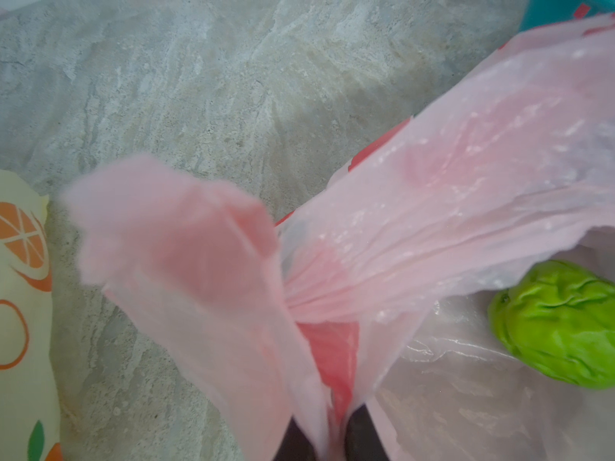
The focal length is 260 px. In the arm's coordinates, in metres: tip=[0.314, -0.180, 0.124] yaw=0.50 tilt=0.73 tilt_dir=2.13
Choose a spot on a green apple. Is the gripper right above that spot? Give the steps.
Green apple: at (567, 322)
Going straight down, the gripper lands at: (331, 380)
Offset right in the image ≈ 0.130 m
Offset up in the image ≈ 0.017 m
Image right, in the arm's axes = (cos(yaw), sin(yaw)) = (cos(0.50), sin(0.50)) = (0.878, 0.479)
Image up, in the arm's axes = (-sin(yaw), cos(yaw)) = (-0.479, 0.878)
Move = offset right × image right + offset up × image up = 0.130 × (0.878, 0.479) + 0.017 × (-0.479, 0.878) = (0.106, 0.077) m
New position = tip + move = (0.314, -0.180) + (0.106, 0.077) = (0.420, -0.103) m
Length of the move = √(0.106² + 0.077²) = 0.131 m
Lined up (within 0.02 m)? 0.131 ≥ 0.02, so no
